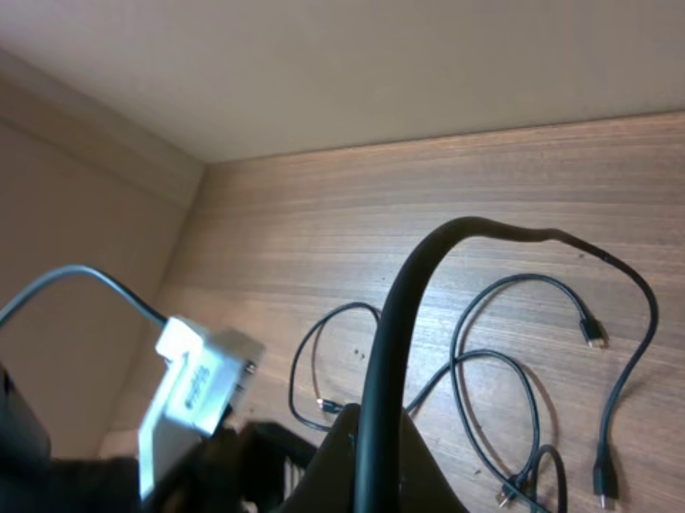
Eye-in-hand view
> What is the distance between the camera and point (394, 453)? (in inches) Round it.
3 inches
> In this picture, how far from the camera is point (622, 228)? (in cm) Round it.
43 centimetres
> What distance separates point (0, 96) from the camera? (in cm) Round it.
80 centimetres
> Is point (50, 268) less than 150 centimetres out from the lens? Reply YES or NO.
YES
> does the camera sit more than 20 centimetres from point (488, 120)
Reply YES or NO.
YES
